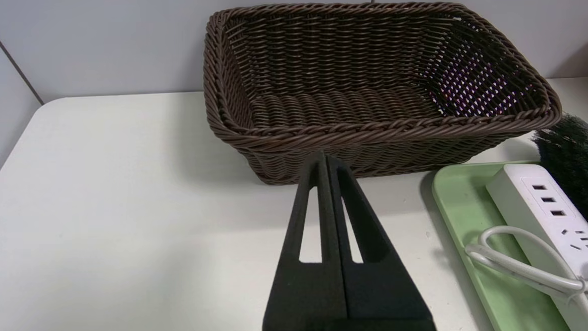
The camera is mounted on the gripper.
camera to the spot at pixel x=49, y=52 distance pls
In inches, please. Roughly 14.4 in.
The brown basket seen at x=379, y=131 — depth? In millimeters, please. The depth is 242 mm.
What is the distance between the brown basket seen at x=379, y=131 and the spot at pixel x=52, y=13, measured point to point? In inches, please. I get 13.8 in.
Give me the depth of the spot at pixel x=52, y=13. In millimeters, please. About 339 mm.
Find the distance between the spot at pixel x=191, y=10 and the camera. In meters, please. The camera is 0.353 m from the spot at pixel x=191, y=10.
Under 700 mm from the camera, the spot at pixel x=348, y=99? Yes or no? Yes.
